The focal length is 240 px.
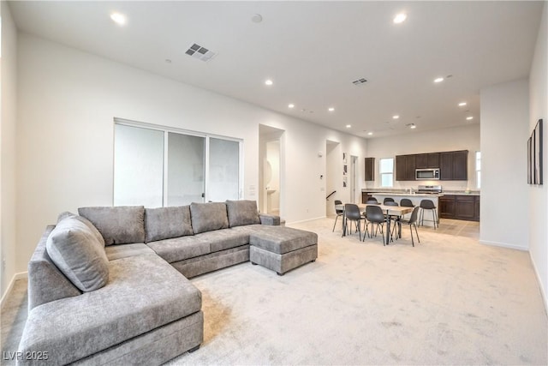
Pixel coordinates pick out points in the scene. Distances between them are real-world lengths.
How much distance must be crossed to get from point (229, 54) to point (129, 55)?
4.93 feet

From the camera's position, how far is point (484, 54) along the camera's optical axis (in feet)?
11.3

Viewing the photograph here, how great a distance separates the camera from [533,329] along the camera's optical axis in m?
1.99

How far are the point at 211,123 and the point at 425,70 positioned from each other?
4016 millimetres

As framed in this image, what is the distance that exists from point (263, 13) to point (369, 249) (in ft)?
13.1

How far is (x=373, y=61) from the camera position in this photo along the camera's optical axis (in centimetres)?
363

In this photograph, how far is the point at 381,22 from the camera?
2762 mm

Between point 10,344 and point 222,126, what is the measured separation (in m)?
4.19

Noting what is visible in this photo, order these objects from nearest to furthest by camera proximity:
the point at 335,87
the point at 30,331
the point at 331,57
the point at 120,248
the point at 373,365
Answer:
the point at 30,331
the point at 373,365
the point at 120,248
the point at 331,57
the point at 335,87

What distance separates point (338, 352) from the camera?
1719mm

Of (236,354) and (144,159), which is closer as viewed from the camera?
(236,354)

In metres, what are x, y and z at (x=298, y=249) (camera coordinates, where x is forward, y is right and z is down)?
(3.34, 0.35, 0.95)

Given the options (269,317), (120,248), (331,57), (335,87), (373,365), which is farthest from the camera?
(335,87)

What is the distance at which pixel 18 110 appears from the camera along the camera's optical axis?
302 cm

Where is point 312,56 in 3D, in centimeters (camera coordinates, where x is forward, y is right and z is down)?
(352, 58, -189)

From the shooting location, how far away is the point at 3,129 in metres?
2.48

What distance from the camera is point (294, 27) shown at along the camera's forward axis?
2857 mm

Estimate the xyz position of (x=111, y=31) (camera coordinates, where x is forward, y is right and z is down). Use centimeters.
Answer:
(299, -206, -192)

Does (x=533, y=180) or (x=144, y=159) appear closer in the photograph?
(x=533, y=180)

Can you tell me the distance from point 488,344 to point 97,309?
2.82 metres

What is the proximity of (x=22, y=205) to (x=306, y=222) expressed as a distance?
5.89 meters

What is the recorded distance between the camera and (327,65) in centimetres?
379

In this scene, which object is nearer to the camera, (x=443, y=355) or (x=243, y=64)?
(x=443, y=355)
